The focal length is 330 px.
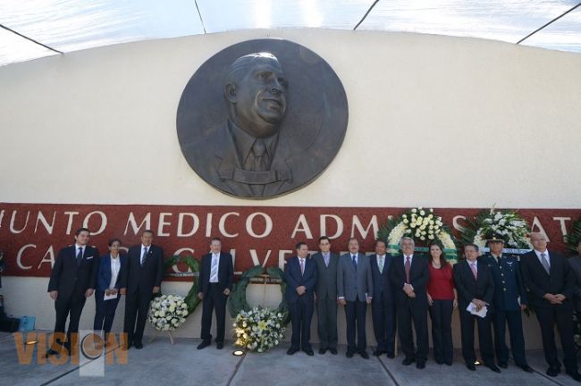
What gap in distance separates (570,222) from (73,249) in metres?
6.82

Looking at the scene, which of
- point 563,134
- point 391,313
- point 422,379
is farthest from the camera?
point 563,134

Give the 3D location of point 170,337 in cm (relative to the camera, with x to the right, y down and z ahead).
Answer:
(-162, 194, 441)

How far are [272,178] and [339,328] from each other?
2.31m

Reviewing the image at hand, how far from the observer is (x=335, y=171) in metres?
5.02

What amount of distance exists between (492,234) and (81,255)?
5.31 m

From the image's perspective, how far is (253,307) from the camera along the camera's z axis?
14.4 feet

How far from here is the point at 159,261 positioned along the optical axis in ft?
14.5

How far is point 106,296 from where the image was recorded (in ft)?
13.9

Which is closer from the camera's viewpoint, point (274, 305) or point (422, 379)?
point (422, 379)

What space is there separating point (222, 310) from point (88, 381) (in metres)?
1.55

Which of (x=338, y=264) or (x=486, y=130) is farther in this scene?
(x=486, y=130)

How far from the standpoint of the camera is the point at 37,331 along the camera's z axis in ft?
15.3

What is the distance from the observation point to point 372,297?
4082 millimetres

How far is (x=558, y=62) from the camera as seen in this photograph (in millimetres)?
5238

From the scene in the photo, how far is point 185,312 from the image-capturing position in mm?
4387

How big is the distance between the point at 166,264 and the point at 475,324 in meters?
4.36

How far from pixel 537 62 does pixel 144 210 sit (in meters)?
6.61

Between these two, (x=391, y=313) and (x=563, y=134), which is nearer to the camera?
(x=391, y=313)

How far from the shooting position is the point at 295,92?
5.15 metres

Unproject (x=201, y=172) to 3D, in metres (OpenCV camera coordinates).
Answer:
(-1.34, -0.30, 4.94)

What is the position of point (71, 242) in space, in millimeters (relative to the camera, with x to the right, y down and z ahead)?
(-3316, 753, 4977)

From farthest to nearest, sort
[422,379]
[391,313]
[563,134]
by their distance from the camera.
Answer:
[563,134], [391,313], [422,379]
